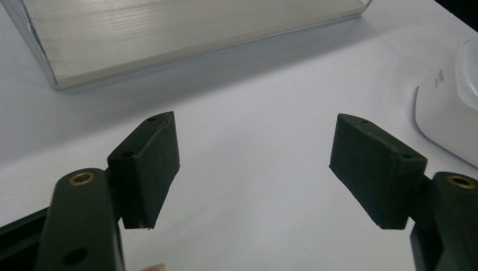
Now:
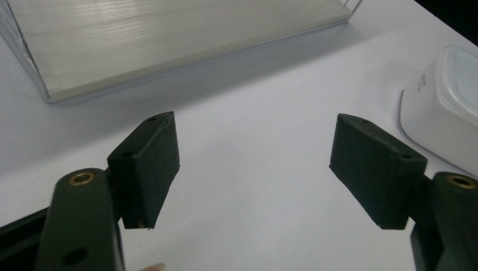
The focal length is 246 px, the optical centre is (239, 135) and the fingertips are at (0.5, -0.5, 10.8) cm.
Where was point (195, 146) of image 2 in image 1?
[198, 143]
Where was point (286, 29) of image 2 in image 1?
[298, 22]
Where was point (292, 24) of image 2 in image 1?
[304, 16]
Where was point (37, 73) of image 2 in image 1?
[45, 59]
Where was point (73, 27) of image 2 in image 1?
[82, 13]
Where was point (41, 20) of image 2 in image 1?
[49, 5]
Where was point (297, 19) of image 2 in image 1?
[309, 12]
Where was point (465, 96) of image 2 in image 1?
out of view
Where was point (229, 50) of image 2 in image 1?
[239, 41]
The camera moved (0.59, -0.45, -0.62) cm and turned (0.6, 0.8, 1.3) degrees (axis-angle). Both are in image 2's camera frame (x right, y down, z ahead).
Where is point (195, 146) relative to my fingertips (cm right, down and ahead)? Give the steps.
Same point in image 1: (198, 143)
Lens distortion: small
Corrected for the turn = (198, 143) rotated by (-0.6, -0.8, -1.3) degrees = (195, 147)
Shift in y = 147 - 146 = 1 px, too small to triangulate
Estimated depth ≈ 20.2 cm
Right of the camera = (x - centre x) · depth / focal length = (195 - 239) · 20.2 / 246 = -3.6 cm
Down from the camera = (y - centre y) · depth / focal length = (146 - 135) · 20.2 / 246 = 0.9 cm
Offset = (right, down, depth) - fingertips = (-3.6, 0.9, 20.2) - (0.5, -0.5, 10.8) = (-4.1, 1.4, 9.4) cm
Between the fingers? no
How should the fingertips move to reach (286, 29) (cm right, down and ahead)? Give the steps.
Same point in image 1: (298, 22)
Lens distortion: small
Corrected for the turn = (298, 22) rotated by (-0.6, -0.8, -1.3) degrees = (292, 24)
Shift in x = 292 - 286 = 6 px, too small to triangulate
Estimated depth ≈ 30.6 cm
Right of the camera ≈ 6.0 cm
Down from the camera ≈ -13.3 cm
Offset = (right, down, depth) - fingertips = (6.0, -13.3, 30.6) - (0.5, -0.5, 10.8) = (5.5, -12.8, 19.8) cm
Between the fingers? no
